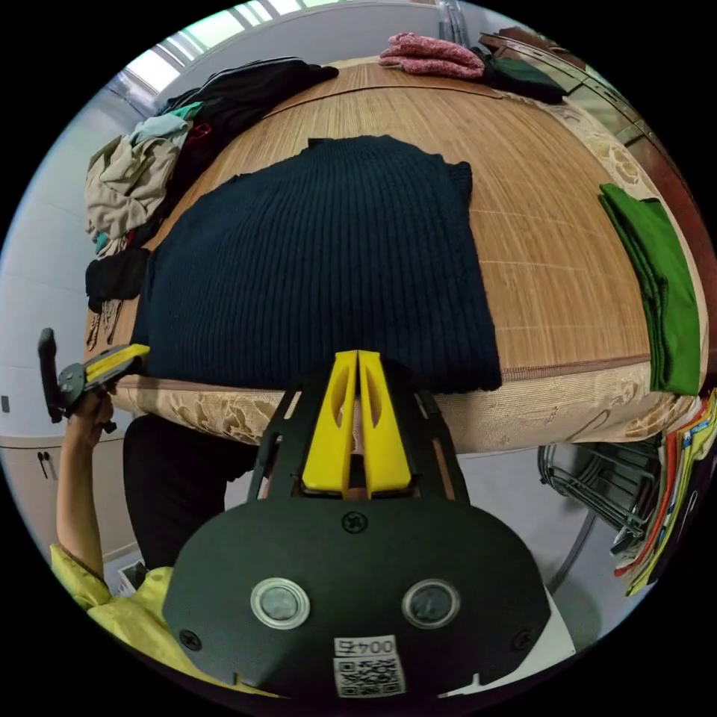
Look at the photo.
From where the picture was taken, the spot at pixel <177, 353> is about 8 in away.
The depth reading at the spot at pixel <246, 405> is 8 in.
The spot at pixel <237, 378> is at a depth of 8 in.
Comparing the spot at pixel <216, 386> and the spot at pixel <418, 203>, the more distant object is the spot at pixel <216, 386>.
